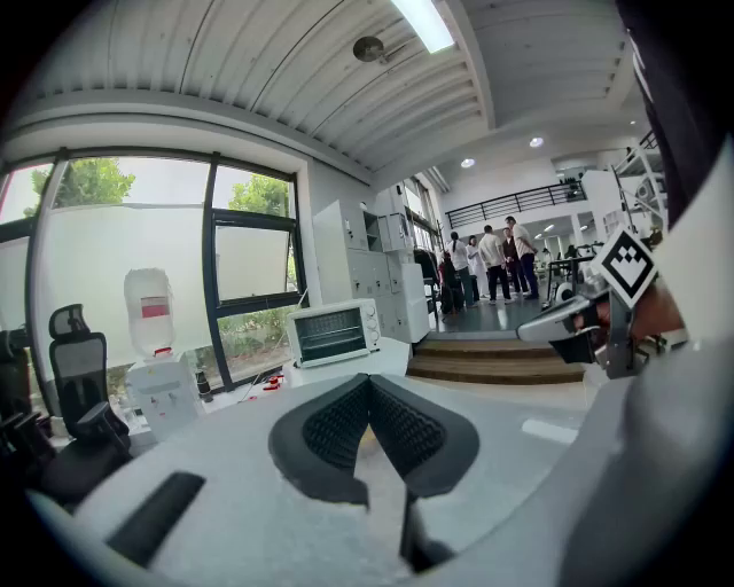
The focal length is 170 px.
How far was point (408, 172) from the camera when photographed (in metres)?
2.280

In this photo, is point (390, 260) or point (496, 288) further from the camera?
point (496, 288)

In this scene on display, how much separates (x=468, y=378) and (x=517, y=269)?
3.476 meters

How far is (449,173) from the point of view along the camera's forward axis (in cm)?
584.8

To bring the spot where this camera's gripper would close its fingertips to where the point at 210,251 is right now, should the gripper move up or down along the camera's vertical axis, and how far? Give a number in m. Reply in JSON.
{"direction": "up", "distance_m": 0.364}

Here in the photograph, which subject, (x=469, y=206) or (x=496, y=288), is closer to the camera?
(x=496, y=288)

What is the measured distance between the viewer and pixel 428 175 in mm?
5708

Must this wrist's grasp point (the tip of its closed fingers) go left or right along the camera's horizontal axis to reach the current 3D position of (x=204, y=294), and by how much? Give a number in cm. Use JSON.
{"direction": "left", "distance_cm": 127.4}

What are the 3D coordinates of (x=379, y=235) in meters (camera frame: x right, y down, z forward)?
(0.133, -0.597, 1.858)

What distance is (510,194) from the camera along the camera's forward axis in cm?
472.5

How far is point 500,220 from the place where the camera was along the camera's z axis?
5292 millimetres

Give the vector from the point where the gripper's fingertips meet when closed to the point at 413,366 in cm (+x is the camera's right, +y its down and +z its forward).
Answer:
(52.7, 83.2, 175.4)

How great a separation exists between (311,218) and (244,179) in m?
0.870

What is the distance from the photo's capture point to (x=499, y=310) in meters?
2.703

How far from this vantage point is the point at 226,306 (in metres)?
1.212

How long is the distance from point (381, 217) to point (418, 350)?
5.535ft

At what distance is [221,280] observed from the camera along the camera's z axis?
4.282ft

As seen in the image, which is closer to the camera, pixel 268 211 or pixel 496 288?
pixel 268 211

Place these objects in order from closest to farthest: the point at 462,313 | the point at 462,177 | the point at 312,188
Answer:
the point at 312,188, the point at 462,313, the point at 462,177

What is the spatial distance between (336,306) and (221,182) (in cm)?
175.1

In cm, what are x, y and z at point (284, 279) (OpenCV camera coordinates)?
(-91.5, -11.7, 183.0)

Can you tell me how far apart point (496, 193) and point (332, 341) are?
7.542 meters

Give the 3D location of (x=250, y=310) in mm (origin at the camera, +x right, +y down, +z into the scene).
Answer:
(-1036, 183, 1372)

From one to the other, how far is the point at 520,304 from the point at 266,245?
4.245 metres

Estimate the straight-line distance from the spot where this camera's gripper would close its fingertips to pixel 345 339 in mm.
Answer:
767

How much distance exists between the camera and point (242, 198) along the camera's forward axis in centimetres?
141.2

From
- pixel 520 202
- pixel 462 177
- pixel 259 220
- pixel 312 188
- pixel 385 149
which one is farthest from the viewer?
pixel 462 177
